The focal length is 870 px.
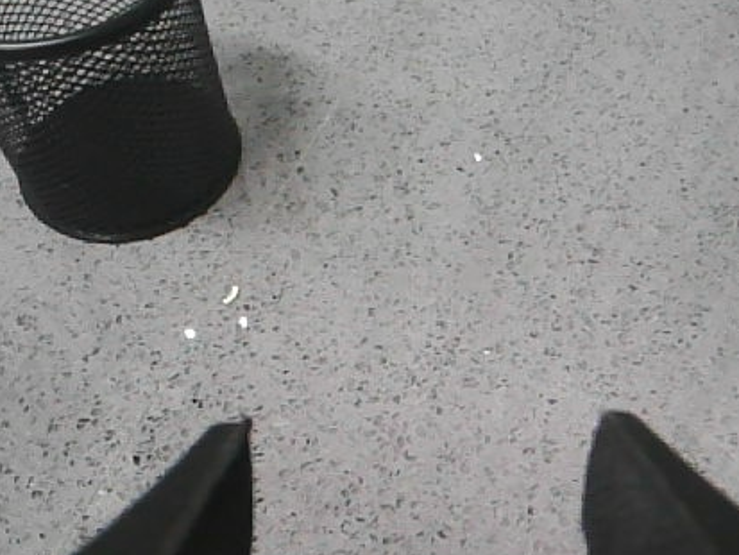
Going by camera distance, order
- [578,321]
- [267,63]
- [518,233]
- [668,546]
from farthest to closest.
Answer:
[267,63] → [518,233] → [578,321] → [668,546]

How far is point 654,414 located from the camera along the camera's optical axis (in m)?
0.28

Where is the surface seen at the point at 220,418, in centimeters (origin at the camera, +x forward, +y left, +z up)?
(28.8, 4.7, -4.5)

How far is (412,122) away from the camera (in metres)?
0.35

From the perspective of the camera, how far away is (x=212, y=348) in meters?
0.30

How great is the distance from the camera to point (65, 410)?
29.1cm

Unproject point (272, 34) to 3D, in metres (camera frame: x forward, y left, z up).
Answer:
(0.386, 0.042, 0.107)

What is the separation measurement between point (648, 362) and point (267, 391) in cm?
12.8

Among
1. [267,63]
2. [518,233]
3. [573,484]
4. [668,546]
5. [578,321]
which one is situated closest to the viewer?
[668,546]

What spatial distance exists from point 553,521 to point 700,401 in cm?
6.5

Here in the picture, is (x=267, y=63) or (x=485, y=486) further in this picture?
(x=267, y=63)

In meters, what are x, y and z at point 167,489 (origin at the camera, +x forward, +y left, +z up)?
(0.095, 0.021, -0.022)

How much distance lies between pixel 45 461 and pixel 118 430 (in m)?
0.02

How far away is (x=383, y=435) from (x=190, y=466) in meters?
0.19

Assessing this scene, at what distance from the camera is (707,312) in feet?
0.99

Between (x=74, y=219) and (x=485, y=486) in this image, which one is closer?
(x=485, y=486)

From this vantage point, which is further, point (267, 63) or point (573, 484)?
point (267, 63)

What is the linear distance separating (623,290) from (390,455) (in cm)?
10.2

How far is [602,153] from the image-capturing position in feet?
1.12

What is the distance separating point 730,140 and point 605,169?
0.179 feet

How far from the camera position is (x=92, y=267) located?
321 millimetres

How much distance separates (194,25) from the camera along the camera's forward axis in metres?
0.28

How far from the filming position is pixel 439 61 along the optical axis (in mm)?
375
